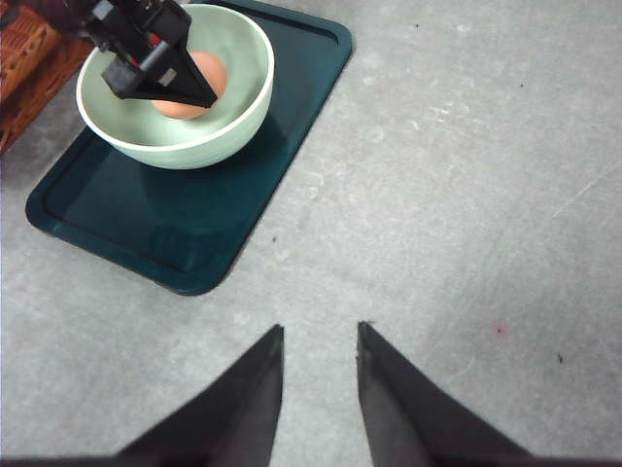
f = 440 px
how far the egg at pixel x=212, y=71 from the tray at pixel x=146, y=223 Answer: 12.2 centimetres.
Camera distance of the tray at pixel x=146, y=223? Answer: 31.5 centimetres.
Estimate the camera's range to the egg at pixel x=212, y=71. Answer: 32.7 centimetres.
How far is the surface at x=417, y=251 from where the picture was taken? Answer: 30.2 centimetres.
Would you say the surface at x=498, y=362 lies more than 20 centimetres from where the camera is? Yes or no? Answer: Yes.
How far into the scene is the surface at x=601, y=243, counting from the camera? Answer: 29.8 centimetres.
